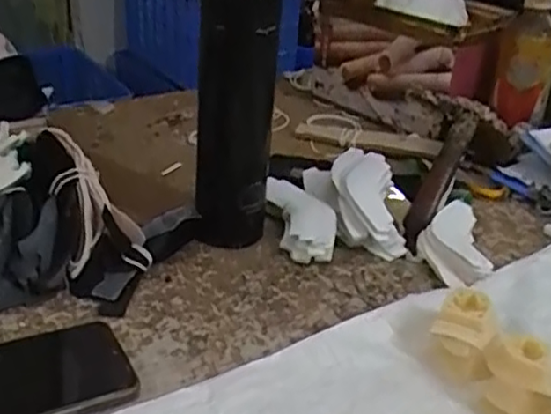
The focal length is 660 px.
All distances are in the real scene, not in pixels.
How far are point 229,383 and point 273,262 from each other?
6.69 inches

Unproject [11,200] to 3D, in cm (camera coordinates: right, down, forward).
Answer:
(-20.7, -0.5, 50.8)

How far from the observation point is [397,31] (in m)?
0.86

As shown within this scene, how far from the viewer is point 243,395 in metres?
0.42

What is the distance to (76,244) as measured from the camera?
19.99 inches

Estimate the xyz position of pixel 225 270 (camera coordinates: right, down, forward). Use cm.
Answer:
(-4.3, 5.5, 56.2)

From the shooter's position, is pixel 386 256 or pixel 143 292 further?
pixel 386 256

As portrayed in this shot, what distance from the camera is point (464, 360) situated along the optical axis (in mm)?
467

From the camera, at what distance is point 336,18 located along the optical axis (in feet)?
2.99

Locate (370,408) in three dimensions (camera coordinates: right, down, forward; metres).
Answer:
(0.062, 0.131, 0.430)

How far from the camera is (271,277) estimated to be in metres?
0.56

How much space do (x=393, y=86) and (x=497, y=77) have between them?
0.432 feet

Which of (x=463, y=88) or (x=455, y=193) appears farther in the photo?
(x=463, y=88)

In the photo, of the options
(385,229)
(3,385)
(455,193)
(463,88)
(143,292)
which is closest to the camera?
(3,385)

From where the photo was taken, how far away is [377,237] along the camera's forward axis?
58.2 centimetres

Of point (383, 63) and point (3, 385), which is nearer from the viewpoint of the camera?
point (3, 385)

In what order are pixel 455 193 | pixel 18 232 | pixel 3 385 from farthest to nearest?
pixel 455 193 > pixel 18 232 > pixel 3 385

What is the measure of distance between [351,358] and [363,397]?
0.03 m

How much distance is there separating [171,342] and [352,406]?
135 millimetres

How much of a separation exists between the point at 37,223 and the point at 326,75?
0.57 metres

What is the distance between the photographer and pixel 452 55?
788mm

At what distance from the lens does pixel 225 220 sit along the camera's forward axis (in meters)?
0.60

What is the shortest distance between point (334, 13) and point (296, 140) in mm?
227
